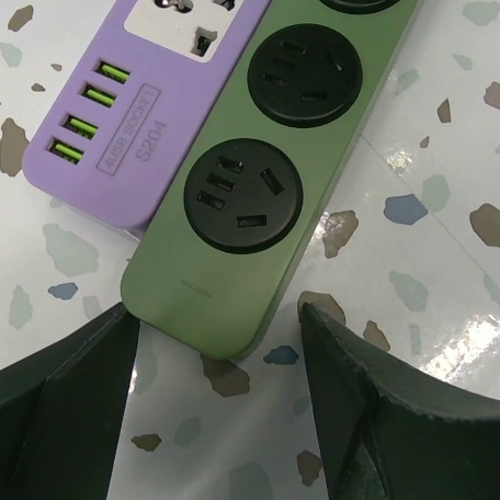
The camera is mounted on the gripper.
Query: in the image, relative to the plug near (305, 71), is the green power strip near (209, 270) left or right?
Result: Left.
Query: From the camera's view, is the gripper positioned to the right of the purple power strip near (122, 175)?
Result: Yes.
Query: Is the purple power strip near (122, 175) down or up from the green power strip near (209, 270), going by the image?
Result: Up.
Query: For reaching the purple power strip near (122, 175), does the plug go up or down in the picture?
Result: Down.
